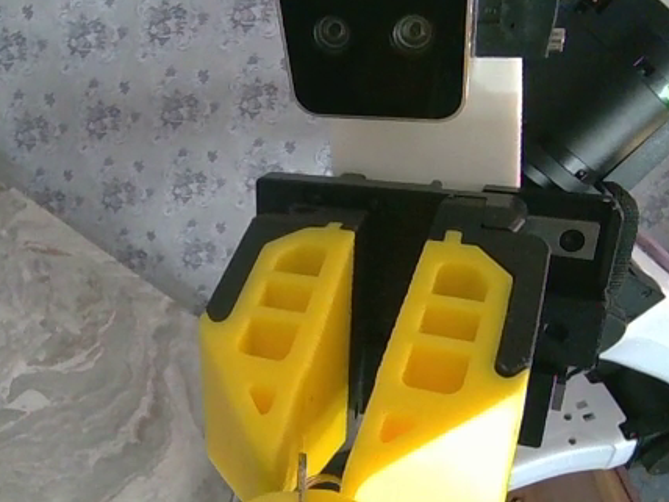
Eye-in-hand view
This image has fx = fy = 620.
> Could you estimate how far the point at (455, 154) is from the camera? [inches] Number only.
7
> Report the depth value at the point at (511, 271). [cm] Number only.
13
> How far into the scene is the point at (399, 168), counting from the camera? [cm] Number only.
17
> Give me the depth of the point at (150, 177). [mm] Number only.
697
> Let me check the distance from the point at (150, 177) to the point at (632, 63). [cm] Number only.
58
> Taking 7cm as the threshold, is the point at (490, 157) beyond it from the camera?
yep
